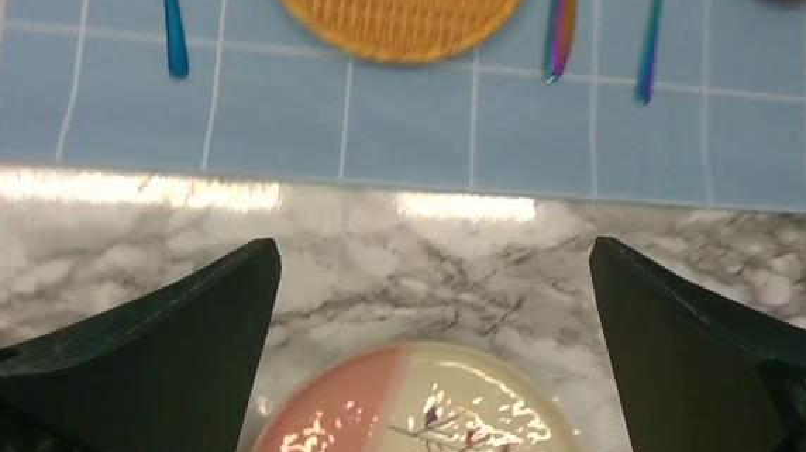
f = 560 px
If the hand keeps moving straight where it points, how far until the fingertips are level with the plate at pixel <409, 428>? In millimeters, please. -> 17 mm.
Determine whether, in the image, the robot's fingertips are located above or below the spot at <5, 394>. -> Above.
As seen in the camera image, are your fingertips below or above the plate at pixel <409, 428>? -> Above.
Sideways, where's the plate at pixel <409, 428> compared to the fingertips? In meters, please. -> Left 0.02 m.
